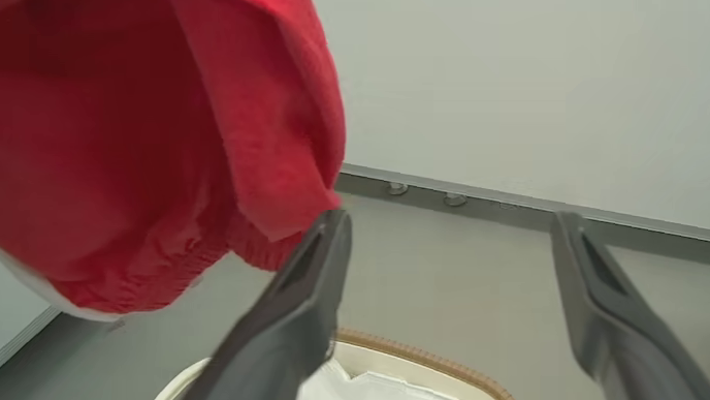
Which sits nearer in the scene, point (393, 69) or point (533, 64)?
point (533, 64)

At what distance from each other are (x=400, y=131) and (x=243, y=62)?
0.628 m

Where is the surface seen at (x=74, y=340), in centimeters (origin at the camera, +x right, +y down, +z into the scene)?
(-36.7, 18.6, 73.1)

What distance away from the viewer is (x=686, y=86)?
52.3cm

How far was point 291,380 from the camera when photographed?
8.3 centimetres

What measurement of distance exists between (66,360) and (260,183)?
0.697m

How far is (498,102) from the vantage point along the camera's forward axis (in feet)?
2.113

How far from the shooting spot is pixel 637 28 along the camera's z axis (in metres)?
0.513

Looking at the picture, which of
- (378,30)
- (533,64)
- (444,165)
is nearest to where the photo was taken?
(533,64)

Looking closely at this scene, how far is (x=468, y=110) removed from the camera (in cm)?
67.2

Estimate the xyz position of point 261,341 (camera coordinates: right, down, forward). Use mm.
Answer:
(-14, 22, 83)

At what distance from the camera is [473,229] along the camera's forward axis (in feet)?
2.576

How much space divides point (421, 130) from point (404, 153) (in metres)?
0.055

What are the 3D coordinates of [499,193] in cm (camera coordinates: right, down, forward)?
(21.6, -0.9, 73.0)

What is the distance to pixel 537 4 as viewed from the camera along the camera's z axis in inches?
21.59

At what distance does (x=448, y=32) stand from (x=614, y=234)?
40.2 cm

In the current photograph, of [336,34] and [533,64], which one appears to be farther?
[336,34]

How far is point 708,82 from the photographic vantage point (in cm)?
51.0

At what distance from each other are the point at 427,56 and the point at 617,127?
0.260 m

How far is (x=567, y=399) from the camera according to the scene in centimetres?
54.8

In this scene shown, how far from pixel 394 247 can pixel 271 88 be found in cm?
66.3

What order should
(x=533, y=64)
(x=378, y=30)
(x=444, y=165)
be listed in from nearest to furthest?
(x=533, y=64)
(x=378, y=30)
(x=444, y=165)
